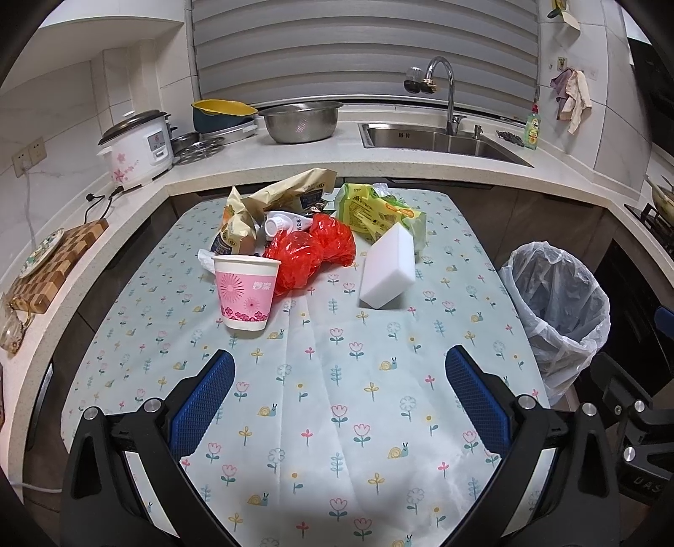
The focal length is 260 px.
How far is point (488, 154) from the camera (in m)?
0.847
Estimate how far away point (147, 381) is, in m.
0.248
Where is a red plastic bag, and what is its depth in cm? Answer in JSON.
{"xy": [335, 236], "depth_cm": 35.4}
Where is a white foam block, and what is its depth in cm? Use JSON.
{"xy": [389, 263], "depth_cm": 30.0}
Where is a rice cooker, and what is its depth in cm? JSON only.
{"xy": [137, 152], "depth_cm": 53.6}
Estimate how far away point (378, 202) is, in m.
0.368
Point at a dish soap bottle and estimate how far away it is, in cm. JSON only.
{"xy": [532, 130], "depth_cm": 78.7}
